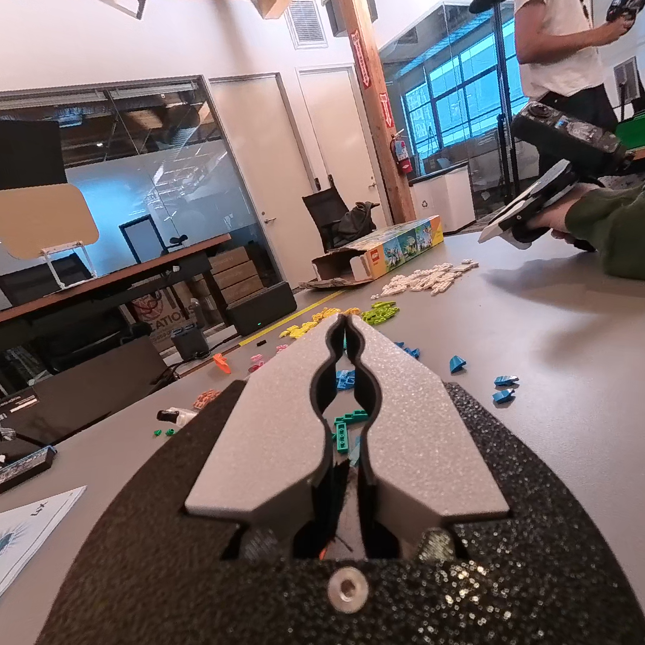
Identify whichever of pixel (486, 337) and pixel (31, 108) lies farther from the camera.
A) pixel (486, 337)
B) pixel (31, 108)
B
What's the distance from my viewpoint to pixel (364, 81)?
A) 1.84 m
B) 0.94 m
C) 3.60 m
C
What's the z-distance of pixel (14, 299) from the camera?
A) 0.80 m
B) 1.32 m
C) 3.58 m
D) 2.17 m
D
How long would a straight line from pixel (14, 299) to pixel (99, 204) be?
A) 4.12 m
B) 2.65 m
C) 1.70 m
D) 1.09 m
C
Say which is nearer to the lens: pixel (63, 482) or pixel (458, 250).
A) pixel (458, 250)
B) pixel (63, 482)
B
what depth is pixel (99, 204) at
A) 3.54 m
B) 0.49 m
C) 0.95 m
D) 1.84 m
A
Straight-line distance, pixel (31, 108) to pixel (486, 337)?
A) 2.55 m
B) 4.34 m
B
How much distance lies between pixel (63, 482) and pixel (458, 250), point to point?
A) 0.46 m
B) 0.71 m
B
